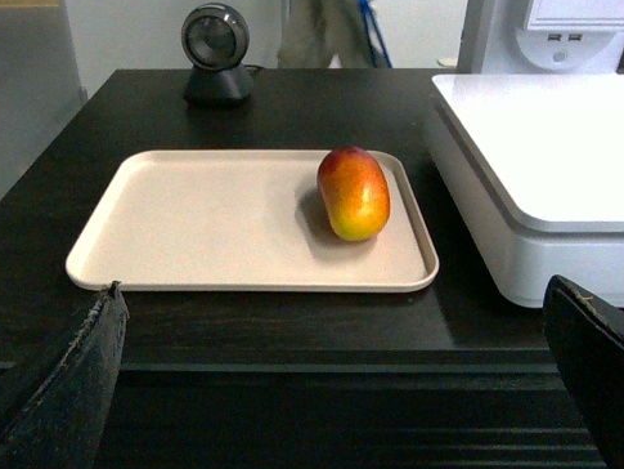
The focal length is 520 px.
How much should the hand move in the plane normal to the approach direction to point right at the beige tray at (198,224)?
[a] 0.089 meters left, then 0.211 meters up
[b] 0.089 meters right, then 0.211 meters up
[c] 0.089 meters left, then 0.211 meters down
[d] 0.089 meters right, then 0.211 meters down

c

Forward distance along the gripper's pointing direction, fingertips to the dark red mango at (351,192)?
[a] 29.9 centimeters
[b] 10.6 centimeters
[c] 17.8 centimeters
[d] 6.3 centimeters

a

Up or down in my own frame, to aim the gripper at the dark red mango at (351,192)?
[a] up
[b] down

b

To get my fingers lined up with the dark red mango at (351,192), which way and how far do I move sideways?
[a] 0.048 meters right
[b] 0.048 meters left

a

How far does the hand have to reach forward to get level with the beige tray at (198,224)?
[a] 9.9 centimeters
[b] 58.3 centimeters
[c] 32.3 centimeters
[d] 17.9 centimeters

c

